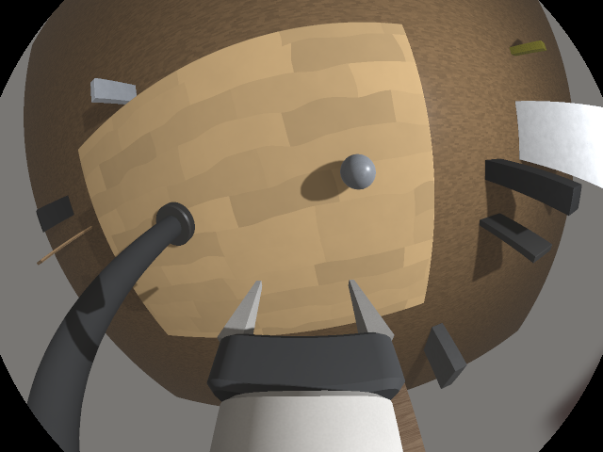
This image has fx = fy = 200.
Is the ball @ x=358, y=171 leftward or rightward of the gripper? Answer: right
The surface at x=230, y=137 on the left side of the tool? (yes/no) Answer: yes
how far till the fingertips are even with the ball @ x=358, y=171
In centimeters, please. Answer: 17.1 centimeters
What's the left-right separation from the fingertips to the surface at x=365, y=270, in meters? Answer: 0.131 meters right
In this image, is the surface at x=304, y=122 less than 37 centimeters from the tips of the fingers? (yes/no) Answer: yes
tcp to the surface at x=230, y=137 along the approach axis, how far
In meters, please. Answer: 0.226 meters
